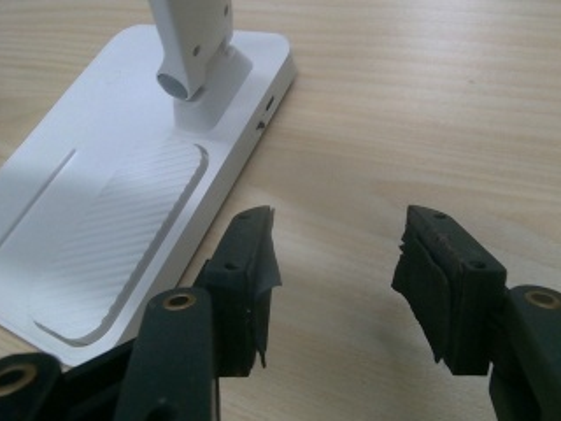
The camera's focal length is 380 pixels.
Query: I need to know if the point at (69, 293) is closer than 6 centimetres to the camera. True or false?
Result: false
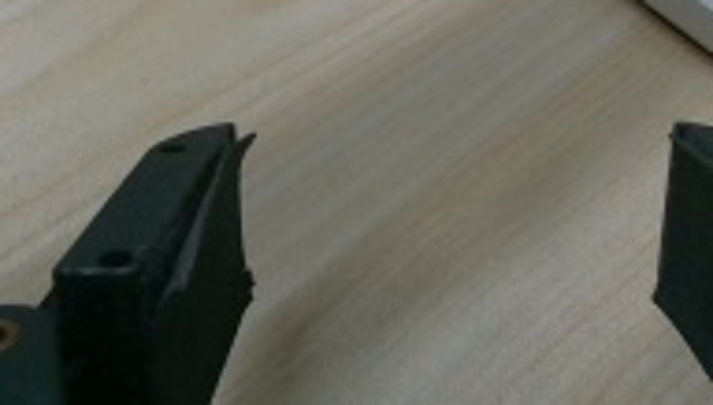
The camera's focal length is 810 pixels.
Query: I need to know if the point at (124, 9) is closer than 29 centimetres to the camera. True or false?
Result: true
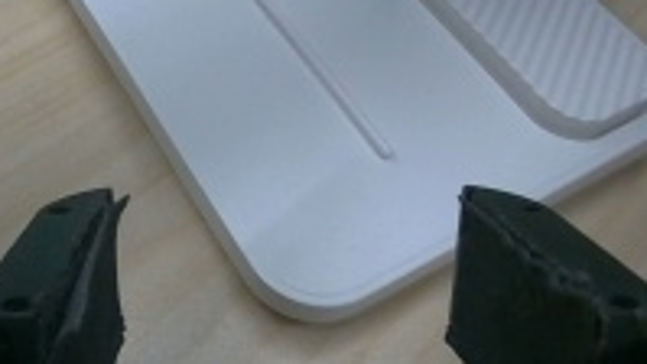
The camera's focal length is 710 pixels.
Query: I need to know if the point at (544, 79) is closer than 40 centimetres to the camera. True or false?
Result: true
